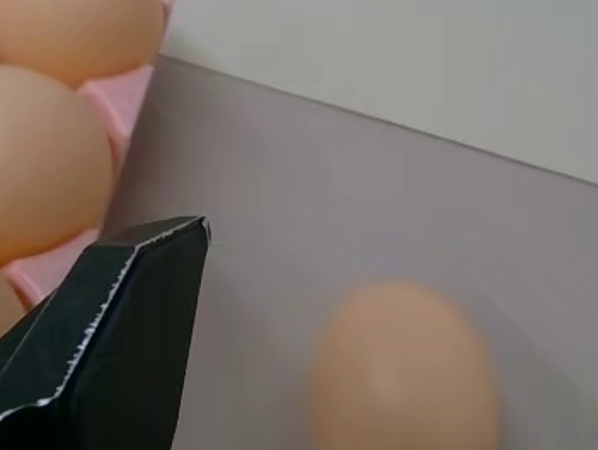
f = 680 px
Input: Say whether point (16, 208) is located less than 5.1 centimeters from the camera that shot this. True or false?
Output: False
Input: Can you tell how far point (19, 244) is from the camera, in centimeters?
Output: It's 12.9 centimeters away.
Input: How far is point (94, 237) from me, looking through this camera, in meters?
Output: It's about 0.137 meters away.
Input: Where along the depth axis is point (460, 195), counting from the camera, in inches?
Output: Looks like 7.8 inches.
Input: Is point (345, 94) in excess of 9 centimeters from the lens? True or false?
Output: True
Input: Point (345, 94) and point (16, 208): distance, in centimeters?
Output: roughly 11.4 centimeters
